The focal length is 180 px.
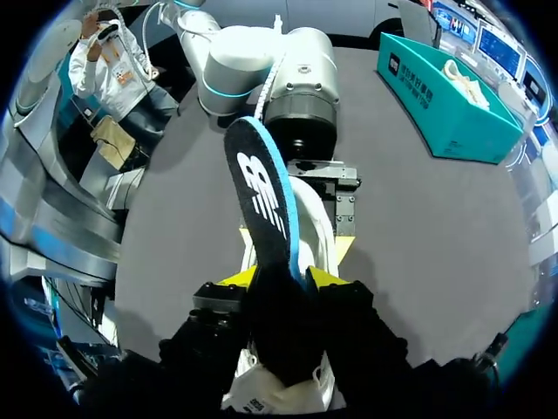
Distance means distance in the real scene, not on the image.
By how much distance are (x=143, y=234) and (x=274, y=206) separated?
30.9cm

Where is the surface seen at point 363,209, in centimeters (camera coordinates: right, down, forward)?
(11.0, 1.2, 23.6)

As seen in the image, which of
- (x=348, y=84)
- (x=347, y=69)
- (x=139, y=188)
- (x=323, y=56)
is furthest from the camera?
(x=347, y=69)

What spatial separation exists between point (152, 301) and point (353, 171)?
0.346 metres

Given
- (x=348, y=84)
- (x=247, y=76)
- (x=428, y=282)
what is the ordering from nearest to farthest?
(x=428, y=282) < (x=247, y=76) < (x=348, y=84)

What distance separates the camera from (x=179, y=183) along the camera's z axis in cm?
30.5

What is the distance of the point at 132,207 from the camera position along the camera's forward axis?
303 millimetres

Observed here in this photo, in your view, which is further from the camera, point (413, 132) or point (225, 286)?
point (413, 132)

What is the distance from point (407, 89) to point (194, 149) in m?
0.487

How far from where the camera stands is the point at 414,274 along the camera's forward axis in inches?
7.21

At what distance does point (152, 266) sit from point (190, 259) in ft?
0.283

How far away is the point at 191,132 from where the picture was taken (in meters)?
0.373

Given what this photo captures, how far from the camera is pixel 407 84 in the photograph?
0.281m

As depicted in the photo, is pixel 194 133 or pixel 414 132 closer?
pixel 414 132

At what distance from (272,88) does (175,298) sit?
329 millimetres

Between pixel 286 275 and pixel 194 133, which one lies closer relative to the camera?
pixel 286 275

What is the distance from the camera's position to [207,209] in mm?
271

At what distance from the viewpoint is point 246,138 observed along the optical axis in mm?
99

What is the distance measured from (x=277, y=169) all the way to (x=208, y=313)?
78 millimetres

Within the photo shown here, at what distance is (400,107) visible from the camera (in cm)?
32.5

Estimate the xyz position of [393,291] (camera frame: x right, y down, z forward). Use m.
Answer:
(0.139, 0.113, 0.180)

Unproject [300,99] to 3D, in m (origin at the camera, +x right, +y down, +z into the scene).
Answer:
(0.014, -0.082, 0.134)

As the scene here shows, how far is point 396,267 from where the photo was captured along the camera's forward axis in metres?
0.193
